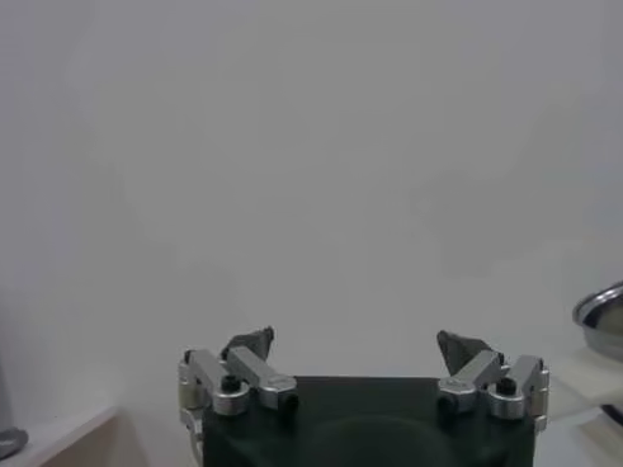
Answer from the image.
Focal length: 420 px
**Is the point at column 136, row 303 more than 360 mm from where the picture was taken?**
Yes

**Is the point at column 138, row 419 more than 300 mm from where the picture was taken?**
Yes

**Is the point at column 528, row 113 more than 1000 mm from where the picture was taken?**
No

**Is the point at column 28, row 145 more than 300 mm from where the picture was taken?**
Yes

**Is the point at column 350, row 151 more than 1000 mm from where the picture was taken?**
No

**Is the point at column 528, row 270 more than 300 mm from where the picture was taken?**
Yes

